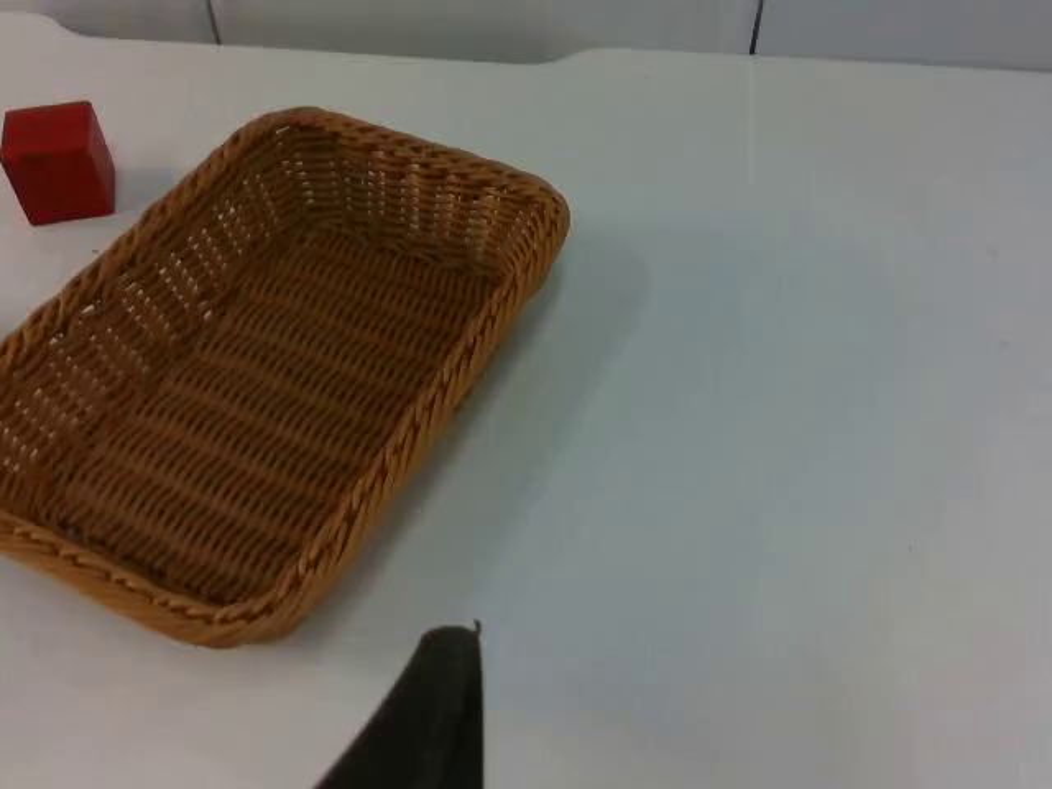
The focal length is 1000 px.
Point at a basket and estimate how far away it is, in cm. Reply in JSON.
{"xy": [221, 403], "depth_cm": 50.0}
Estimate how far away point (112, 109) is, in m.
0.681
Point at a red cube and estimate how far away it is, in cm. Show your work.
Pixel: (56, 160)
Opposite edges: (48, 106), (65, 220)
Span in pixels = √((65 − 48)² + (220 − 106)²) = 115 px
Real span ≈ 6.6 cm
Depth = focal length × real span / span in pixels = 1000 × 6.6 / 115 = 57.4 cm
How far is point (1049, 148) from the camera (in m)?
0.653
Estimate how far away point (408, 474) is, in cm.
41.3
